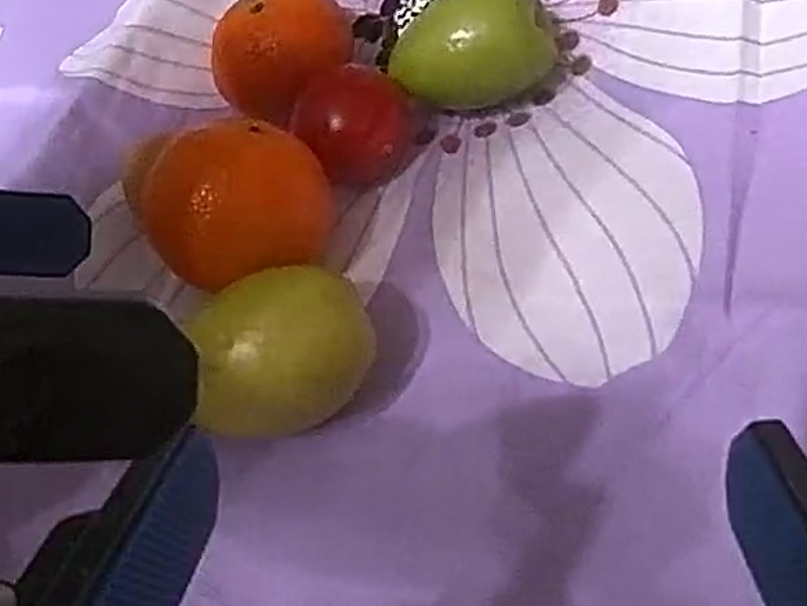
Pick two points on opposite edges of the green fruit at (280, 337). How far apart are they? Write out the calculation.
Actual size ≈ 3.6 cm
Edges: (273, 270), (292, 436)
Size in pixels = sqrt((292 - 273)^2 + (436 - 270)^2) = 167 px
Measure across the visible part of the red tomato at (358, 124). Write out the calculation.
Actual size ≈ 3.3 cm
Edges: (317, 75), (396, 170)
Size in pixels = sqrt((396 - 317)^2 + (170 - 75)^2) = 124 px
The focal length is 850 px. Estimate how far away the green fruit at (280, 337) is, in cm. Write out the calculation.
Distance = focal length * actual size / size in pixels = 850 * 3.6 / 167 = 18.3 cm
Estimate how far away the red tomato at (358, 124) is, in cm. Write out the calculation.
Distance = focal length * actual size / size in pixels = 850 * 3.3 / 124 = 22.6 cm
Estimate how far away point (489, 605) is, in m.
0.150
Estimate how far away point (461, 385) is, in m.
0.187
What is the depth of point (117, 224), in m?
0.227
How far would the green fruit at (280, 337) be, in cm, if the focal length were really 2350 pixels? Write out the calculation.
Distance = focal length * actual size / size in pixels = 2350 * 3.6 / 167 = 50.7 cm
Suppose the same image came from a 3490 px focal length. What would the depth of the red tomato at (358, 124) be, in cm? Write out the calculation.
Distance = focal length * actual size / size in pixels = 3490 * 3.3 / 124 = 92.9 cm
